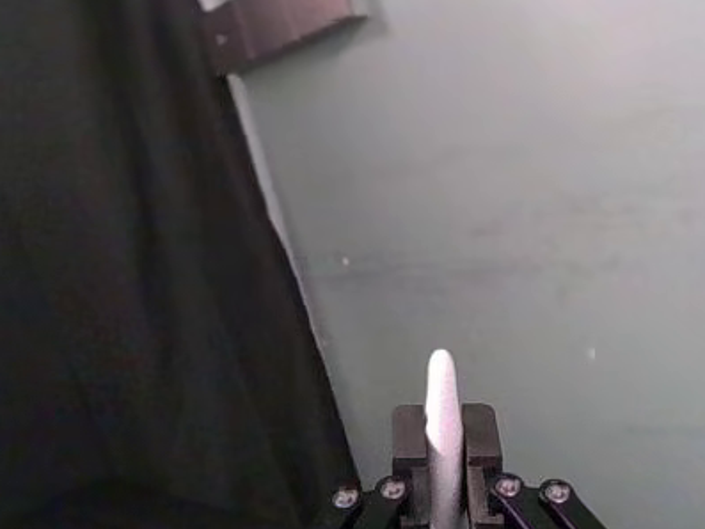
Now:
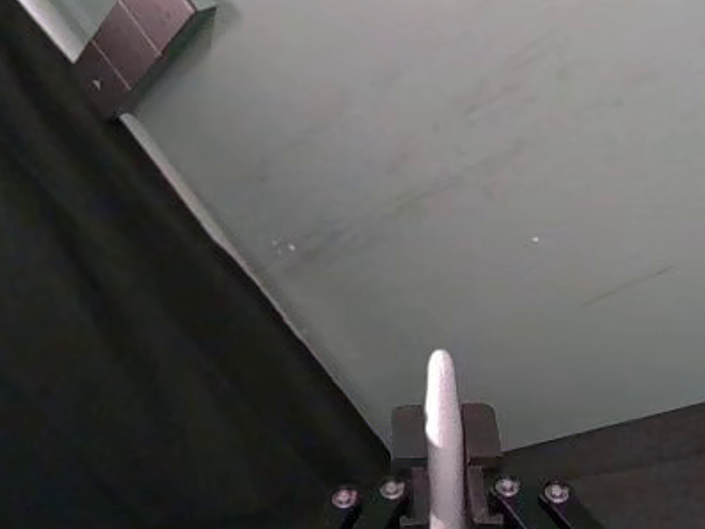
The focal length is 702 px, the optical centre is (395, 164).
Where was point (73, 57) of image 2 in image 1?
[208, 7]
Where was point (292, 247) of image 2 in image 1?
[345, 261]
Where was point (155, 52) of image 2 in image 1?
[292, 34]
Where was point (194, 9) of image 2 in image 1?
[349, 13]
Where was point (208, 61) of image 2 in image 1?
[338, 61]
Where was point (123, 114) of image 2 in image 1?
[232, 74]
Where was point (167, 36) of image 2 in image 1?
[311, 25]
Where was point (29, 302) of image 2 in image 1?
[85, 221]
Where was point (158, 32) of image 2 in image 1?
[304, 18]
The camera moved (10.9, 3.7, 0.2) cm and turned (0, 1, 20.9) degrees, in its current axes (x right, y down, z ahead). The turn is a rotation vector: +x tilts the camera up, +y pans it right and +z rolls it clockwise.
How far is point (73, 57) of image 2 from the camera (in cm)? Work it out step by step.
Same point in image 1: (208, 7)
Lens distortion: small
Corrected for the turn = (208, 7) rotated by (0, -1, -20.9) degrees = (151, 86)
Shift in x = 151 - 73 = 78 px
Pixels from centre = 151 - 395 = -244 px
Depth = (focal length × move right - pixels from centre × move ahead) / shift = (702 × 10.9 - (-244) × 0.2) / 78 = (7651.8 - (-48.8)) / 78 = 7700.6 / 78 = 98.7 cm
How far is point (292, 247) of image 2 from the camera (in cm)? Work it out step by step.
Same point in image 1: (345, 261)
Lens distortion: small
Corrected for the turn = (345, 261) rotated by (0, -1, -20.9) degrees = (371, 275)
Shift in x = 371 - 292 = 79 px
Pixels from centre = 371 - 395 = -24 px
Depth = (focal length × move right - pixels from centre × move ahead) / shift = (702 × 10.9 - (-24) × 0.2) / 79 = (7651.8 - (-4.8)) / 79 = 7656.6 / 79 = 96.9 cm
